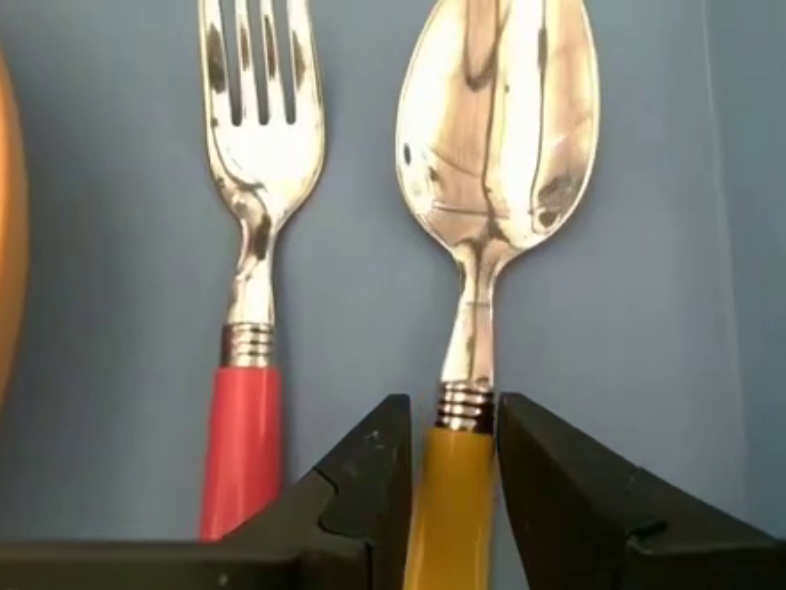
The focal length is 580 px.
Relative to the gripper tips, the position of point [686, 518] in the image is lower.
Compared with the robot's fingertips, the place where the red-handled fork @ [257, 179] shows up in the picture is higher.
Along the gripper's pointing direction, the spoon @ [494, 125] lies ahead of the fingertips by 2.9 cm.
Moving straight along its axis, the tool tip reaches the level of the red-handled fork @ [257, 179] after 3.6 cm.
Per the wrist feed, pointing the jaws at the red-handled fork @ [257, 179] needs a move up.
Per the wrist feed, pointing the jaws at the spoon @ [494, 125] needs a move up.
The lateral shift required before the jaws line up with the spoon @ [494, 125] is 0.9 cm right.
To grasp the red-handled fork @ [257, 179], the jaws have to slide left.
